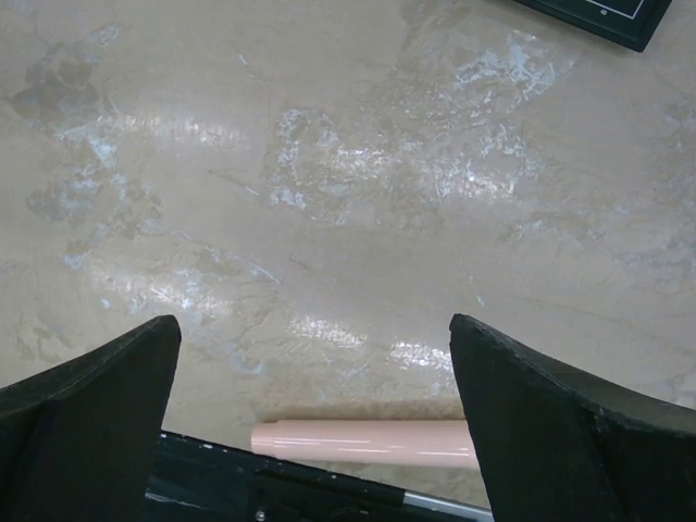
Q1. Is a pink tube visible? Yes or no?
A1. Yes.

Q2. how much farther is the spot at pixel (88,185) compared to the spot at pixel (17,446)
Use m.
A2. About 0.319 m.

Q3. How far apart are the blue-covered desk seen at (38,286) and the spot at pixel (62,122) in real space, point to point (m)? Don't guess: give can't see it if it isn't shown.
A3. can't see it

